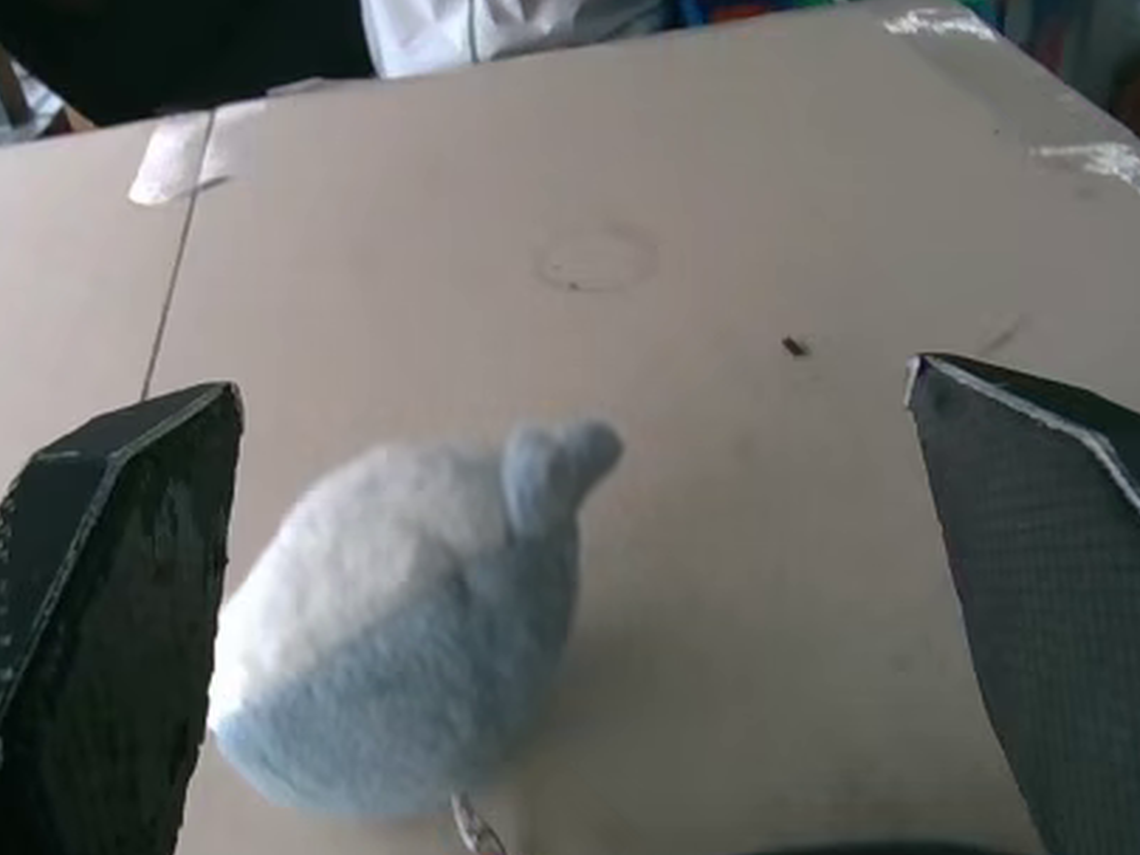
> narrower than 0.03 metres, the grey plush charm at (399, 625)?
No
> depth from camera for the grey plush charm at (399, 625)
It's roughly 202 millimetres from the lens.
